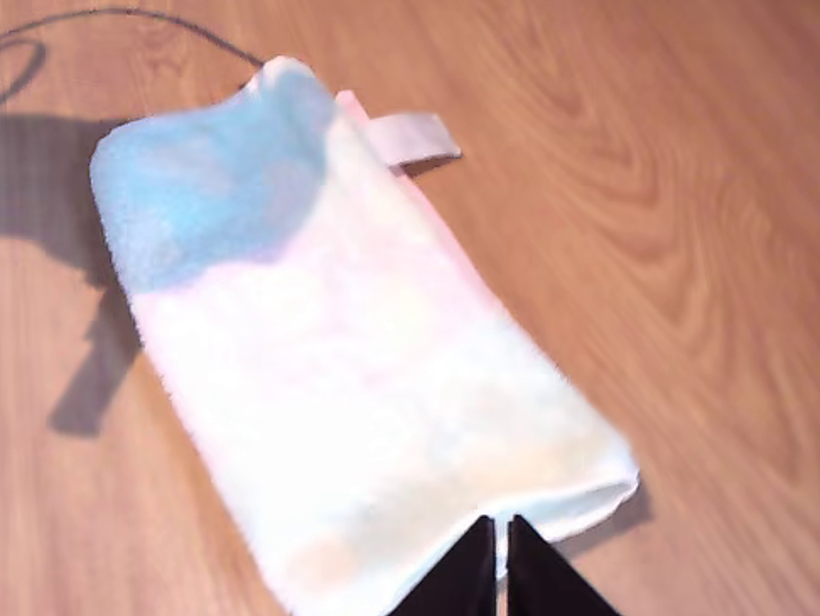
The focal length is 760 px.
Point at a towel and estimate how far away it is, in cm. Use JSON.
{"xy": [366, 404], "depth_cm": 27.4}
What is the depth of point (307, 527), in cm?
25.4
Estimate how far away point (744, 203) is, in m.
0.326
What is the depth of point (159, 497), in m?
0.270
